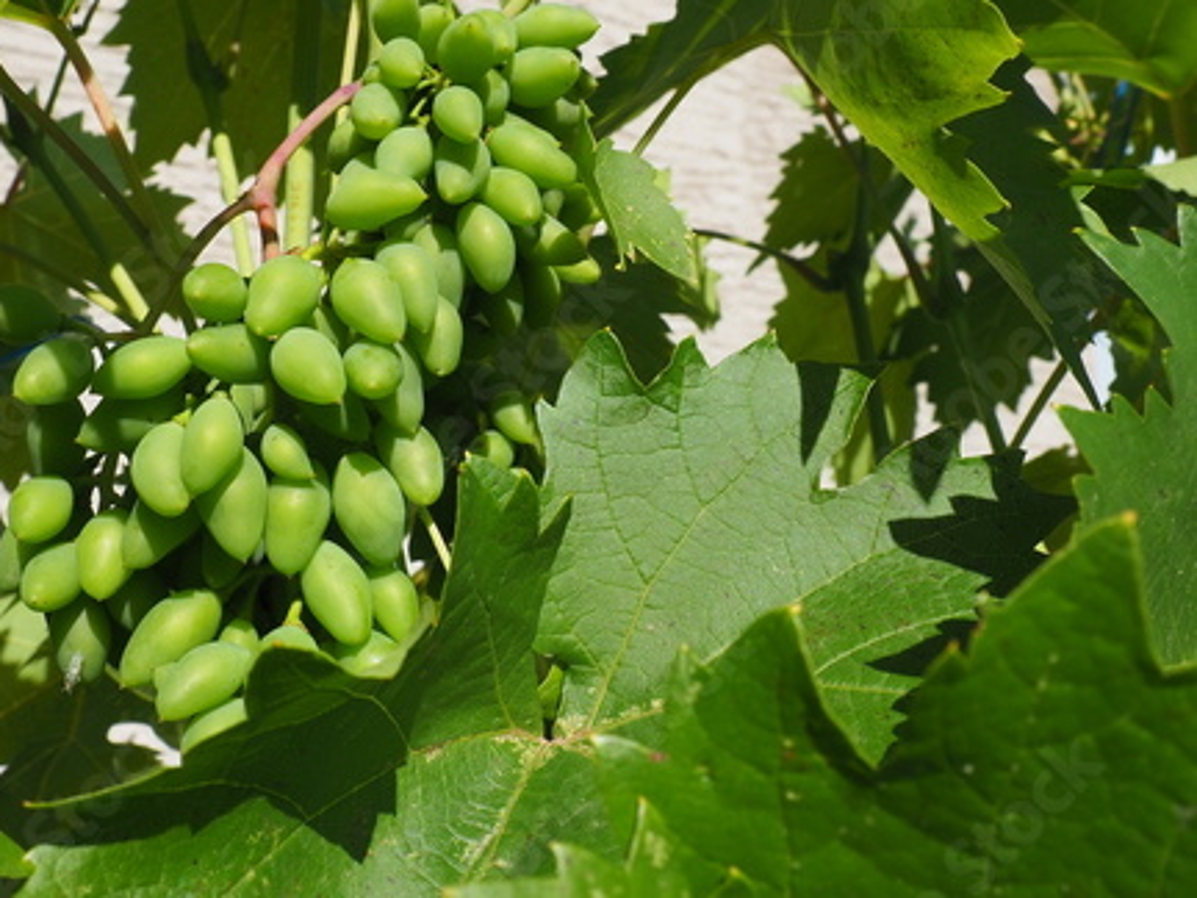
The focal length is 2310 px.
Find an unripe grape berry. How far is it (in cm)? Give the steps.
Pixel: (142, 367)
Edge pixels: (92, 386), (184, 353)
Size in the image = √((184 − 92)² + (386 − 353)²) = 98 px
Real size ≈ 1.8 cm
Distance from the camera = focal length × real size ÷ size in the image = 2310 × 1.8 ÷ 98 = 42.4 cm
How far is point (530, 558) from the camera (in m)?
0.406
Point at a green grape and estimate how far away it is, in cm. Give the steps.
Pixel: (236, 508)
Edge pixels: (231, 555), (247, 450)
Size in the image = √((247 − 231)² + (555 − 450)²) = 106 px
Real size ≈ 1.9 cm
Distance from the camera = focal length × real size ÷ size in the image = 2310 × 1.9 ÷ 106 = 41.4 cm
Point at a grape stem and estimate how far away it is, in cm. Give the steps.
Pixel: (281, 156)
Edge pixels: (264, 256), (353, 81)
Size in the image = √((353 − 264)² + (256 − 81)²) = 196 px
Real size ≈ 3.8 cm
Distance from the camera = focal length × real size ÷ size in the image = 2310 × 3.8 ÷ 196 = 44.8 cm
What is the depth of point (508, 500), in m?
0.397
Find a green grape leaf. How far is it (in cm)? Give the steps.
Pixel: (757, 530)
Edge pixels: (547, 491), (1034, 558)
Size in the image = √((1034 − 547)² + (558 − 491)²) = 492 px
Real size ≈ 9.5 cm
Distance from the camera = focal length × real size ÷ size in the image = 2310 × 9.5 ÷ 492 = 44.6 cm
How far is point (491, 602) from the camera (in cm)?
40.4
